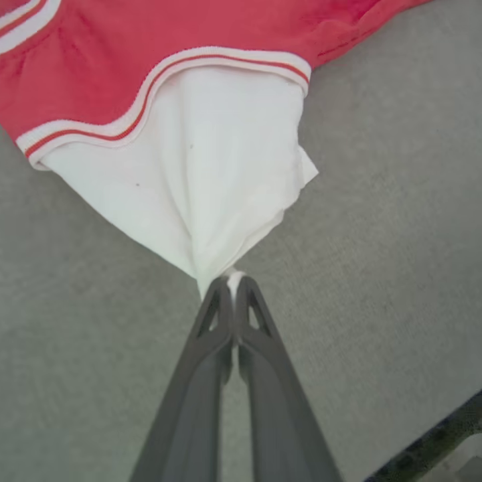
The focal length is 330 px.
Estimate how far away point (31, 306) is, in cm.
18.5
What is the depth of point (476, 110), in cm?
25.2
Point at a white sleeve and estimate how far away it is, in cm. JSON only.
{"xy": [200, 175], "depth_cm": 16.2}
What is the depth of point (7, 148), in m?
0.209
